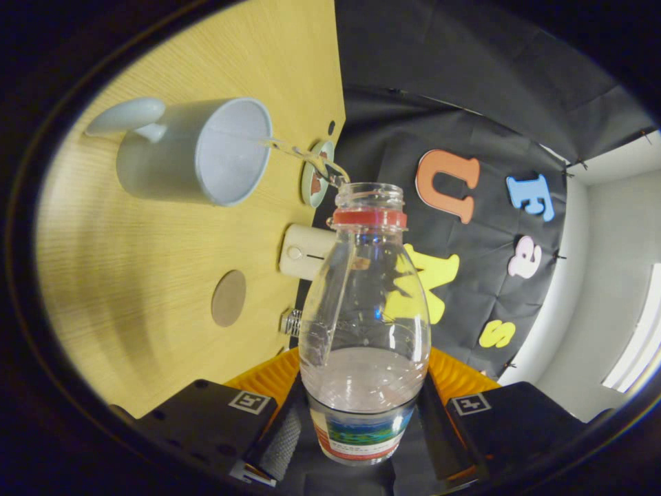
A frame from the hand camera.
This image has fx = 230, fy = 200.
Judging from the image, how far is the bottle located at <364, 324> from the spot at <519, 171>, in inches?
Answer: 49.2 inches.
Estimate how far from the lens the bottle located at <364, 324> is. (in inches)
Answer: 3.2 inches.
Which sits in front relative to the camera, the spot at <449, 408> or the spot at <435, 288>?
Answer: The spot at <449, 408>.
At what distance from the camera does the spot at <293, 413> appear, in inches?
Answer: 2.7 inches.
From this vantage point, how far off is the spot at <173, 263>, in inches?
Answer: 7.5 inches.
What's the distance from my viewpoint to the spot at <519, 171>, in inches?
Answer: 30.4 inches.
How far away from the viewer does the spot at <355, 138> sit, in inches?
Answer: 31.0 inches.
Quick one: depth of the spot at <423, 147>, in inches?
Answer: 30.8 inches.
